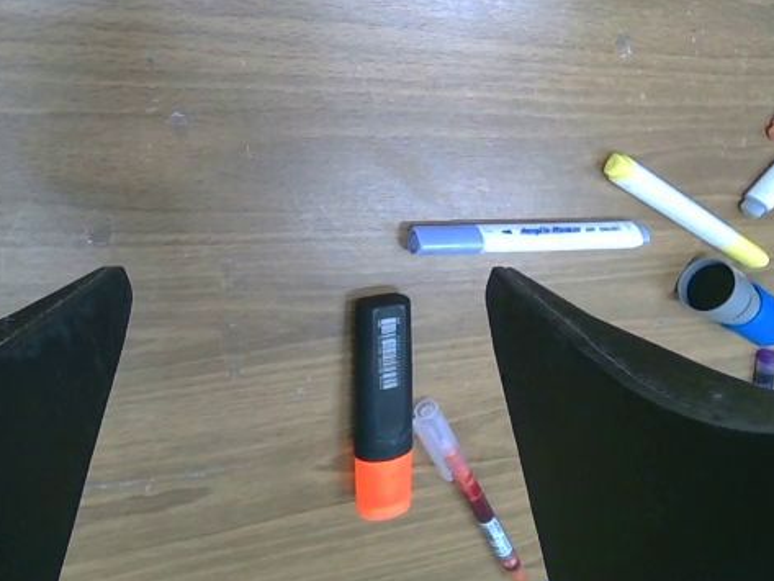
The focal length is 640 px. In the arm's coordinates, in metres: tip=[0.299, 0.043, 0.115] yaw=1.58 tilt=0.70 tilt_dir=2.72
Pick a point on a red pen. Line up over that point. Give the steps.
Red pen: pixel (468, 495)
Where the gripper would land: (227, 188)
Gap right in the picture ≈ 0.112 m
Gap up in the picture ≈ -0.166 m
Picture right, in the arm's axes = (cos(yaw), sin(yaw)) = (cos(1.58), sin(1.58)) = (-0.009, 1.000)
Picture up, in the arm's axes = (-sin(yaw), cos(yaw)) = (-1.000, -0.009)
Move = gap right * picture right + gap up * picture up = 0.112 * (-0.009, 1.000) + (-0.166) * (-1.000, -0.009) = (0.165, 0.113) m
Goal = tip + move = (0.299, 0.043) + (0.165, 0.113) = (0.464, 0.156) m
Distance to move = sqrt(0.165^2 + 0.113^2) = 0.200 m
Lined up before moving (within 0.02 m)? 0.200 >= 0.02, so no
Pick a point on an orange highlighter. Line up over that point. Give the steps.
Orange highlighter: pixel (382, 406)
Where the gripper would land: (227, 188)
Gap right in the picture ≈ 0.059 m
Gap up in the picture ≈ -0.099 m
Picture right, in the arm's axes = (cos(yaw), sin(yaw)) = (cos(1.58), sin(1.58)) = (-0.009, 1.000)
Picture up, in the arm's axes = (-sin(yaw), cos(yaw)) = (-1.000, -0.009)
Move = gap right * picture right + gap up * picture up = 0.059 * (-0.009, 1.000) + (-0.099) * (-1.000, -0.009) = (0.098, 0.060) m
Goal = tip + move = (0.299, 0.043) + (0.098, 0.060) = (0.397, 0.103) m
Distance to move = sqrt(0.098^2 + 0.060^2) = 0.115 m
Lined up before moving (within 0.02 m)? 0.115 >= 0.02, so no
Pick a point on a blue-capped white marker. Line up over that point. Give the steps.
Blue-capped white marker: pixel (526, 236)
Where the gripper would land: (227, 188)
Gap right in the picture ≈ 0.129 m
Gap up in the picture ≈ -0.030 m
Picture right, in the arm's axes = (cos(yaw), sin(yaw)) = (cos(1.58), sin(1.58)) = (-0.009, 1.000)
Picture up, in the arm's axes = (-sin(yaw), cos(yaw)) = (-1.000, -0.009)
Move = gap right * picture right + gap up * picture up = 0.129 * (-0.009, 1.000) + (-0.030) * (-1.000, -0.009) = (0.029, 0.129) m
Goal = tip + move = (0.299, 0.043) + (0.029, 0.129) = (0.328, 0.172) m
Distance to move = sqrt(0.029^2 + 0.129^2) = 0.132 m
Lined up before moving (within 0.02 m)? 0.132 >= 0.02, so no
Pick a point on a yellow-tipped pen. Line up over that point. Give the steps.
Yellow-tipped pen: pixel (686, 208)
Where the gripper would land: (227, 188)
Gap right in the picture ≈ 0.220 m
Gap up in the picture ≈ -0.026 m
Picture right, in the arm's axes = (cos(yaw), sin(yaw)) = (cos(1.58), sin(1.58)) = (-0.009, 1.000)
Picture up, in the arm's axes = (-sin(yaw), cos(yaw)) = (-1.000, -0.009)
Move = gap right * picture right + gap up * picture up = 0.220 * (-0.009, 1.000) + (-0.026) * (-1.000, -0.009) = (0.024, 0.220) m
Goal = tip + move = (0.299, 0.043) + (0.024, 0.220) = (0.323, 0.263) m
Distance to move = sqrt(0.024^2 + 0.220^2) = 0.221 m
Lined up before moving (within 0.02 m)? 0.221 >= 0.02, so no
